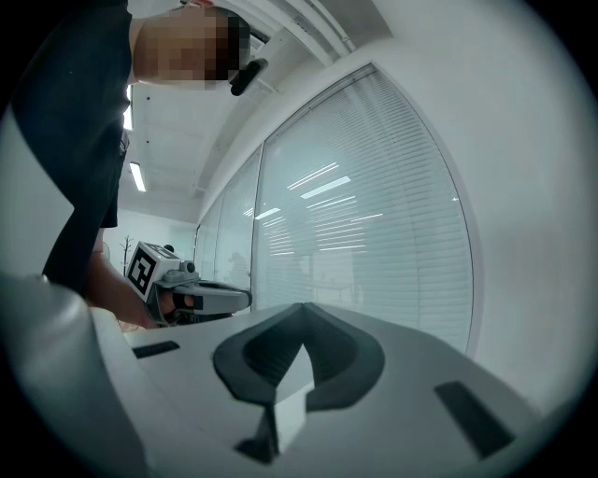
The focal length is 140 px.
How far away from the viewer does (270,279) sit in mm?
753

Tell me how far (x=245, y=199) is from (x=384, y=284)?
120.0 cm

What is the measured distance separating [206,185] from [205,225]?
61.85 inches

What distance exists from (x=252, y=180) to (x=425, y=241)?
4.067ft

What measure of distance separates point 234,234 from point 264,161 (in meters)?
0.687

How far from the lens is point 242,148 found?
63.89 inches

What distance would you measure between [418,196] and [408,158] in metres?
0.146

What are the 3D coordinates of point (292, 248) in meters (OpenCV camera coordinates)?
(-0.050, 0.070, 0.678)

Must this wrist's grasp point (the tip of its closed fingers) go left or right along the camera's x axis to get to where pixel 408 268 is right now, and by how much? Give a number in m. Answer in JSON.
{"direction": "right", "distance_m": 0.316}

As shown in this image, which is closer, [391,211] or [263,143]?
[391,211]

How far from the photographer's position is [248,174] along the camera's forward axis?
1273 millimetres

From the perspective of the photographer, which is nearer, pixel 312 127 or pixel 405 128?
pixel 405 128

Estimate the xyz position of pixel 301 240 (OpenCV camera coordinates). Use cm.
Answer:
(-0.8, 2.8, 65.1)

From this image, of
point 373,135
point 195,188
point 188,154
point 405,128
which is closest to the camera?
point 405,128

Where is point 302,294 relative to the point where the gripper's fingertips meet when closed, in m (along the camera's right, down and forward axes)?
(0.003, 0.212, 0.485)

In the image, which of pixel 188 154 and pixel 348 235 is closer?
pixel 348 235

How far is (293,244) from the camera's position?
2.224 ft

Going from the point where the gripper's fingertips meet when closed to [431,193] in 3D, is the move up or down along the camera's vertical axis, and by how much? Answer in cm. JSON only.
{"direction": "up", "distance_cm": 17.5}

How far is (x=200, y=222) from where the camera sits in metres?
3.247

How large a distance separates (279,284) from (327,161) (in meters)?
0.657

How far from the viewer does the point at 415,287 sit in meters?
0.327

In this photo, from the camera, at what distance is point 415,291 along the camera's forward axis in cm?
32.4

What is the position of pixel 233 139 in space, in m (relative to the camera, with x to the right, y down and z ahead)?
(-1.340, -1.816, 2.237)

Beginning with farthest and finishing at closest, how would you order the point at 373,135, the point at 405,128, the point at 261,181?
the point at 261,181, the point at 373,135, the point at 405,128

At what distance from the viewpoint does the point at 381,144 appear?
450mm

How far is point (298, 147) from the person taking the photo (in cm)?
80.1

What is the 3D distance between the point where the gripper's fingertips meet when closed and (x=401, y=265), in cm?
39.8
